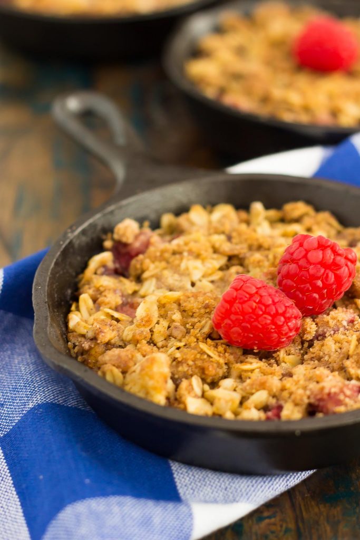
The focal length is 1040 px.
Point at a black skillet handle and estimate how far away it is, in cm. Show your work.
Pixel: (120, 146)
Edge pixels: (58, 97), (163, 184)
Span in pixels = sqrt((163 - 58)**2 + (184 - 97)**2) = 136 px
Real span ~ 5.1 cm
Depth = focal length * real span / span in pixels = 1040 * 5.1 / 136 = 39.0 cm
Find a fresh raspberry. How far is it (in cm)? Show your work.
Pixel: (255, 315)
Edge pixels: (219, 304), (299, 329)
Span in pixels = sqrt((299 - 219)**2 + (329 - 304)**2) = 84 px
Real span ~ 2.4 cm
Depth = focal length * real span / span in pixels = 1040 * 2.4 / 84 = 29.7 cm
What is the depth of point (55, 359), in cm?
27.9
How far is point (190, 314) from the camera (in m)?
0.312
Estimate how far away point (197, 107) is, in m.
0.430
